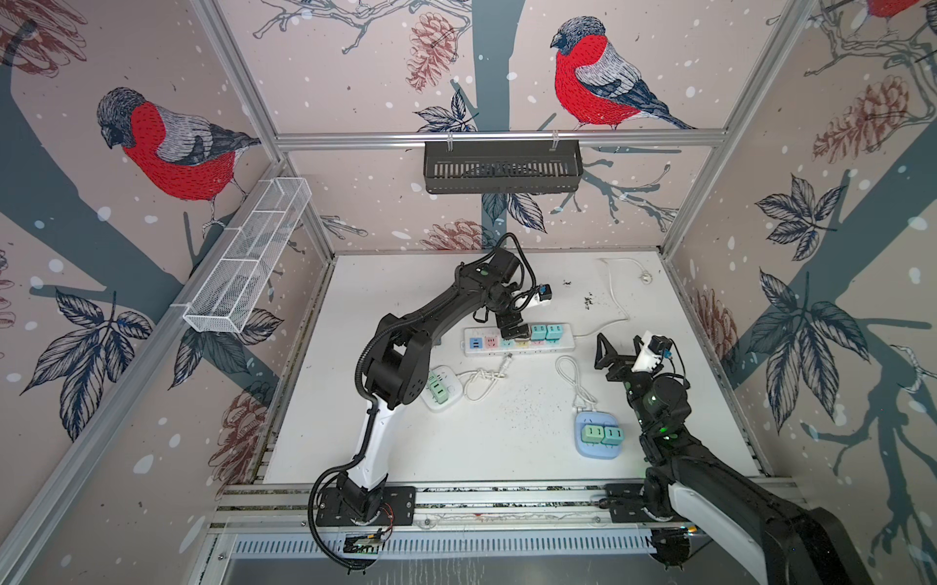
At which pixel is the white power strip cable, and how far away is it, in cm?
(607, 306), 108.3 cm
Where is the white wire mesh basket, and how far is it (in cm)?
(240, 264), 77.8 cm
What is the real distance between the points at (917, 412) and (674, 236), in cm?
75.1
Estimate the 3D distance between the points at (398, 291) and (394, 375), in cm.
59.7
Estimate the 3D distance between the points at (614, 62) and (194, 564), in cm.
139.3
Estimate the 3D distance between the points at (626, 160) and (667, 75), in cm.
22.5
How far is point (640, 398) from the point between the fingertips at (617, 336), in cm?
15.9
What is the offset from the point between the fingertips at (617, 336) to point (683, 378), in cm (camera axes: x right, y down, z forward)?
5.7, 5.2, -16.9
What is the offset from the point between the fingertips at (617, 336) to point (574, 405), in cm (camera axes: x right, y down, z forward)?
-8.4, 18.2, 6.0
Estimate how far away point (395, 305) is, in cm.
109.8
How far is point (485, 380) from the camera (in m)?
0.92
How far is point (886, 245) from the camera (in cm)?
56.3
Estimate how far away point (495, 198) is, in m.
1.13
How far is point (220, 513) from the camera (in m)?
0.75
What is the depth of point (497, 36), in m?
0.80
